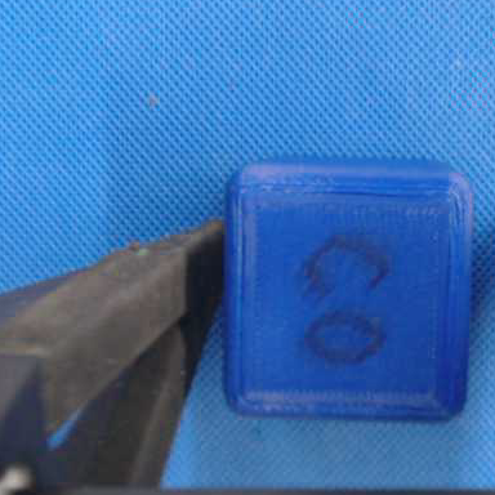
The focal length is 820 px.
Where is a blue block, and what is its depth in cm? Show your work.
Position in the image: (347, 253)
Edges: (345, 416), (350, 162)
Span in pixels = √((350 - 345)² + (416 - 162)²) = 254 px
Physical span ≈ 4.2 cm
Distance = focal length · physical span / span in pixels = 820 · 4.2 / 254 = 13.6 cm
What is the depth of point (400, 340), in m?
0.135
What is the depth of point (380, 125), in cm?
16.9
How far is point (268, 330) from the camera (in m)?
0.135
